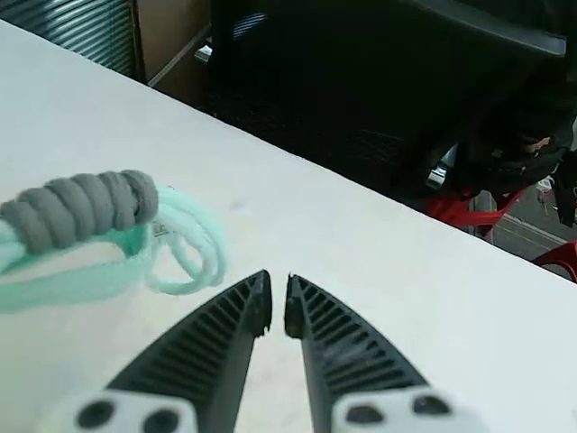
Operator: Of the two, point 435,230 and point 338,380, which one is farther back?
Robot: Point 435,230.
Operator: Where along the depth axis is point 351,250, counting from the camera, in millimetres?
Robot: 405 millimeters.
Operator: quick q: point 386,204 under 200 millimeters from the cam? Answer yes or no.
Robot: No.
